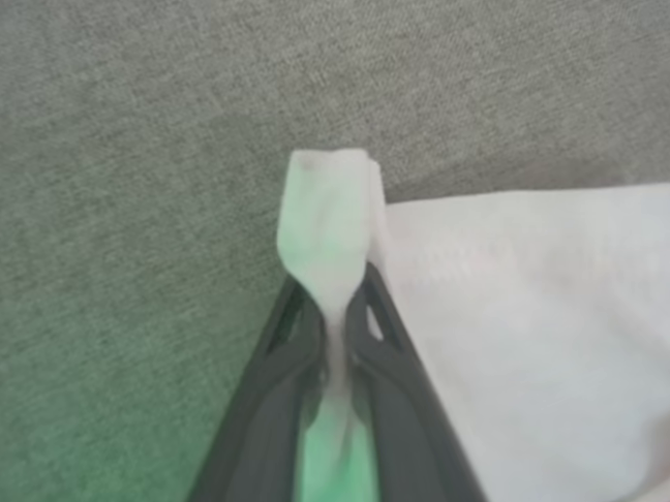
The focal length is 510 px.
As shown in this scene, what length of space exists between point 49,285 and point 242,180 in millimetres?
45

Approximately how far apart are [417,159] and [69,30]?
0.275 feet

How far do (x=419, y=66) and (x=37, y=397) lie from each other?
0.361 ft

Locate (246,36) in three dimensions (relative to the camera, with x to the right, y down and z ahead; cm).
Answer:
(-2.1, -5.0, 11.4)

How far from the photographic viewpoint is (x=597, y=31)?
0.128 meters

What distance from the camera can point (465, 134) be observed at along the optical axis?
121 millimetres

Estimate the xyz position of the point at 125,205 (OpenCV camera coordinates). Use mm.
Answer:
(-45, -10, 108)

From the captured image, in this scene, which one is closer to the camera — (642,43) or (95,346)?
(95,346)

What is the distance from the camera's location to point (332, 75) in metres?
0.116

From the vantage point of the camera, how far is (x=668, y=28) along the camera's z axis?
0.433 feet

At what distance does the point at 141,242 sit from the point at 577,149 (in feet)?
0.349

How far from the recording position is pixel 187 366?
0.356 feet

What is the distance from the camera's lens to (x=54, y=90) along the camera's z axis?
0.106 metres

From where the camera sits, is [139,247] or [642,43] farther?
[642,43]

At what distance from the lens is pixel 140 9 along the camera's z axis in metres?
0.110

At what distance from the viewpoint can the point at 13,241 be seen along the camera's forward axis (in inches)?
4.11

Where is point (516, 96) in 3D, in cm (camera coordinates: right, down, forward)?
(4.6, -3.9, 12.3)

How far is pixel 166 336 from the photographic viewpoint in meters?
0.108

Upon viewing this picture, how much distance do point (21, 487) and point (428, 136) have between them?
0.369 feet
